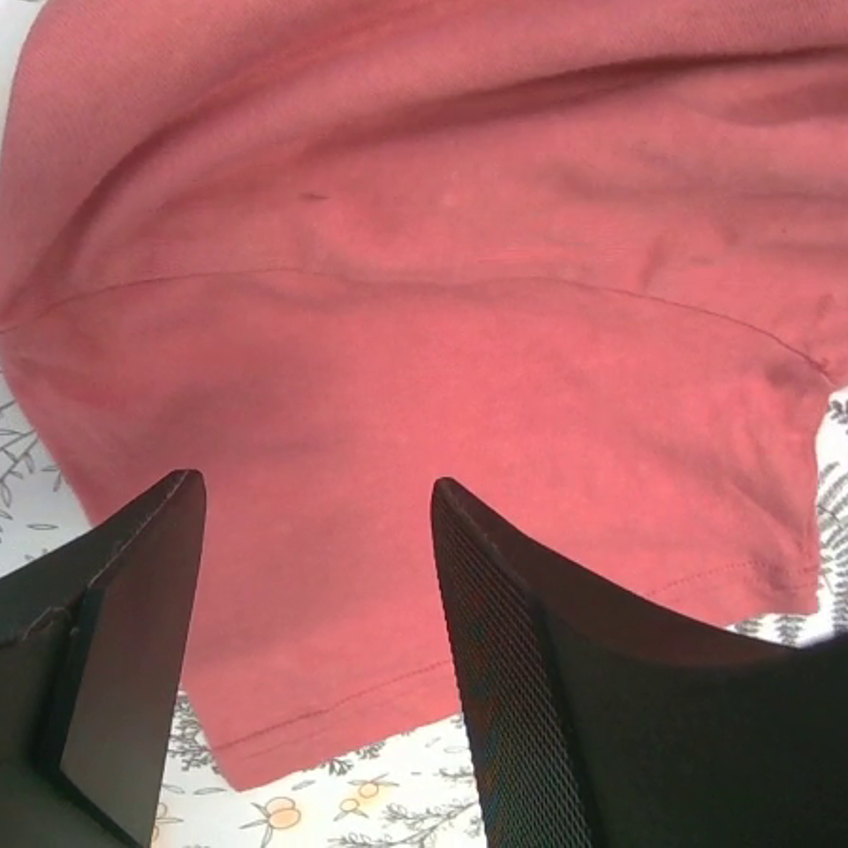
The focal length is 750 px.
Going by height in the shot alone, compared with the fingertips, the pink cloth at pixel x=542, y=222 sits higher.
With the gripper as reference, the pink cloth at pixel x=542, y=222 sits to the right.
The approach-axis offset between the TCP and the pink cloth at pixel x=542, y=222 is 71 millimeters.
